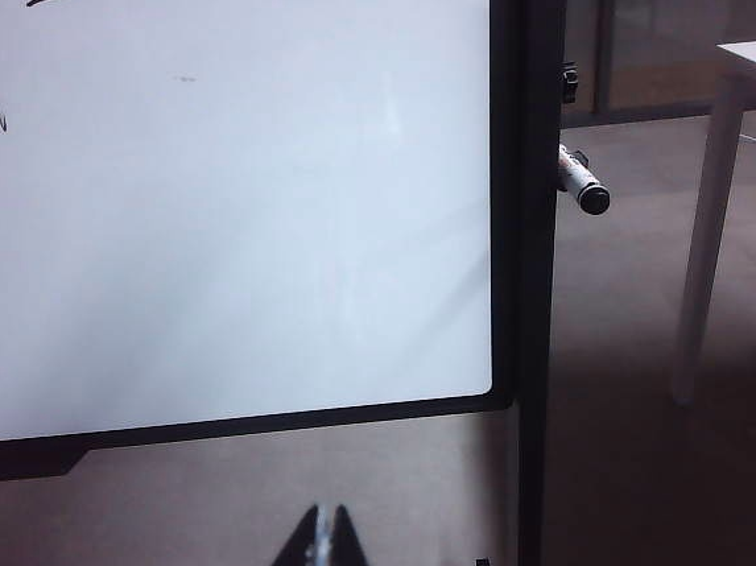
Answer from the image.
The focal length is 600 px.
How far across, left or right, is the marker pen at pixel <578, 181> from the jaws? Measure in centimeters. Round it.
Taken left-right from the claw, the marker pen at pixel <578, 181> is located 11 centimeters right.

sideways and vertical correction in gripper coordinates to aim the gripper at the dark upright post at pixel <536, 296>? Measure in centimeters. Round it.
In the tool frame, pointing the fingers straight at the dark upright post at pixel <536, 296> calls for a shift of 10 centimeters right and 13 centimeters down.

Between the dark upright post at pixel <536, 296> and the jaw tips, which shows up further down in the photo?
The jaw tips are further down in the photo.

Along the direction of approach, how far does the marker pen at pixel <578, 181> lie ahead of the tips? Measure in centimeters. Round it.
Looking down the gripper's axis, the fingertips are behind the marker pen at pixel <578, 181> by 26 centimeters.

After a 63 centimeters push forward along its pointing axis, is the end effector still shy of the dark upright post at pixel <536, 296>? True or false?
False

